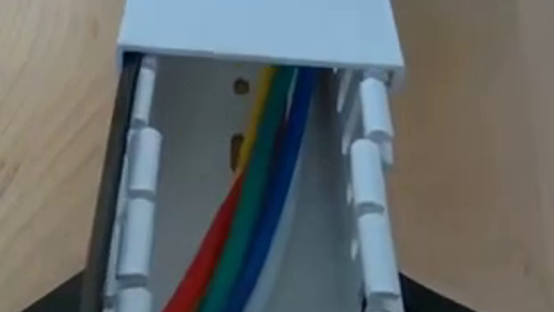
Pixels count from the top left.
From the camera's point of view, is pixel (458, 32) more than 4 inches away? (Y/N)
Y
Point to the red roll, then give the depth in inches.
I don't see a red roll.
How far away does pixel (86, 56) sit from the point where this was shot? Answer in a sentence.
The depth is 6.9 inches.
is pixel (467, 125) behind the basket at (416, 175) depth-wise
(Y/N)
I can't see the basket here.
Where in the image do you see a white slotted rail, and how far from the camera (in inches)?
(373, 234), 3.4 inches
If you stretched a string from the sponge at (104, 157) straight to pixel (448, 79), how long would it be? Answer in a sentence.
I don't see a sponge.
